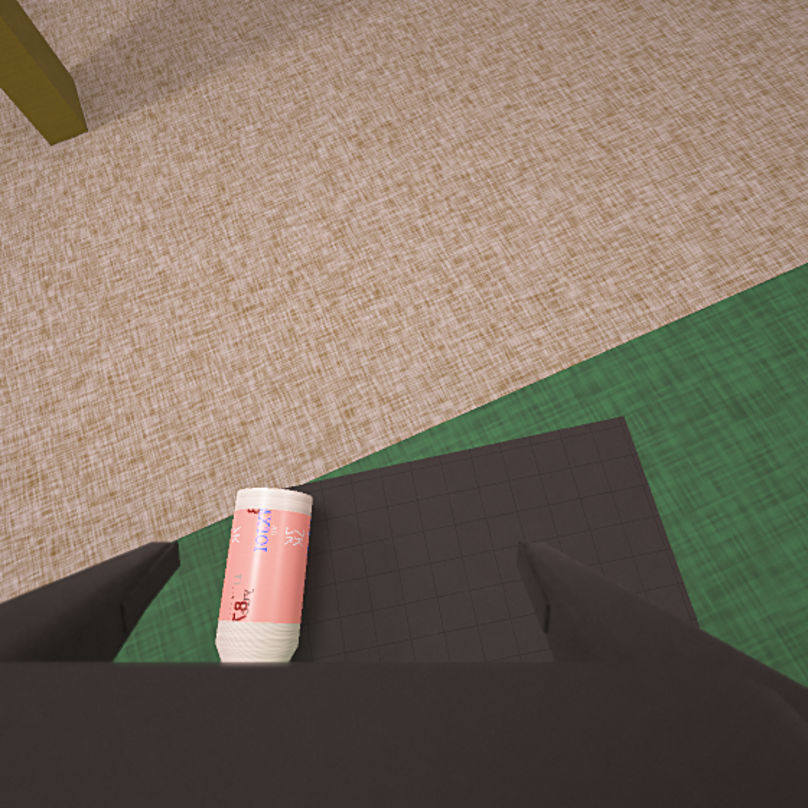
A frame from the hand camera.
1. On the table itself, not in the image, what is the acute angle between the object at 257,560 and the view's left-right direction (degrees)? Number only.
88
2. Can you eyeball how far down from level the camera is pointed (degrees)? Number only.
69
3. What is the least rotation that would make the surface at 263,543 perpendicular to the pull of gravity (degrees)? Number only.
10
